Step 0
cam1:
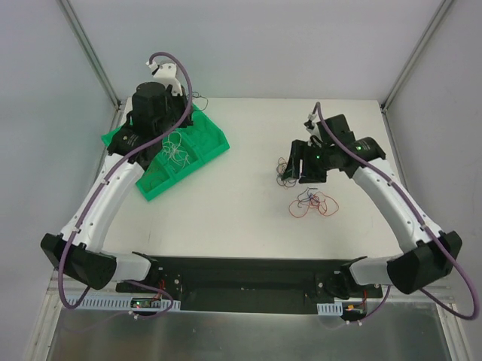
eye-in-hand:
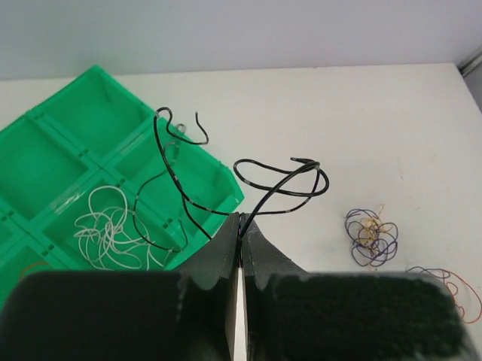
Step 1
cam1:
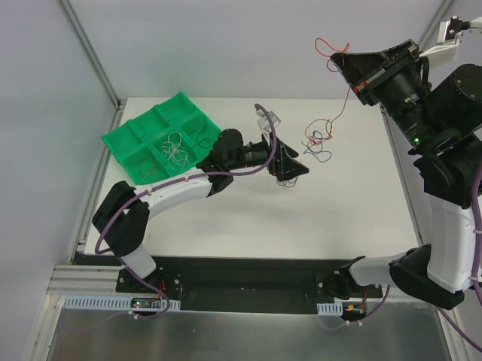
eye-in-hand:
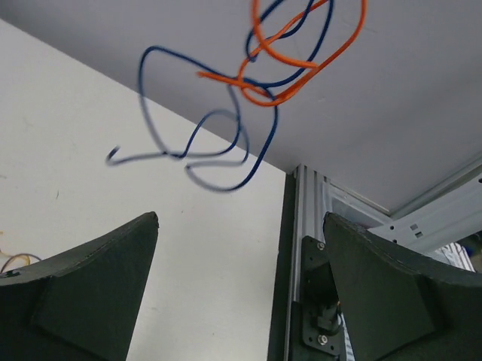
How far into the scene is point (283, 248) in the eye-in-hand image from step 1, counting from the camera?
Roughly 0.534 m.
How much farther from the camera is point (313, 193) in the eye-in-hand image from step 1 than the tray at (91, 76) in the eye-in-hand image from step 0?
0.179 m.
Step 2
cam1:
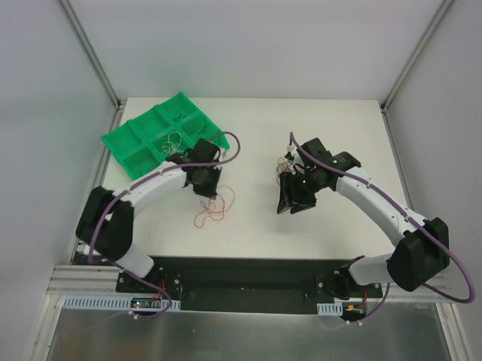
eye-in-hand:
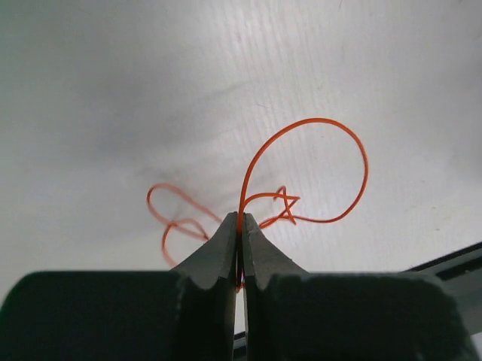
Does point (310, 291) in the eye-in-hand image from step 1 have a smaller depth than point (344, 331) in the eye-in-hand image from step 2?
No.
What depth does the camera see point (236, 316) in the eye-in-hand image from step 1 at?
Roughly 0.413 m.
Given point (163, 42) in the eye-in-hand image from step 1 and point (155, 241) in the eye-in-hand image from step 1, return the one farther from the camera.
Point (163, 42) in the eye-in-hand image from step 1.
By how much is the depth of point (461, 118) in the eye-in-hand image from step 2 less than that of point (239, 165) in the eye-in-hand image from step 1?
0.395 m.
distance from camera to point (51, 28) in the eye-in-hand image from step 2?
Roughly 0.146 m.
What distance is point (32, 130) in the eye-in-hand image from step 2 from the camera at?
Roughly 0.168 m.
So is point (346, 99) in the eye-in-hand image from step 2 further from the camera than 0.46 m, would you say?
No.
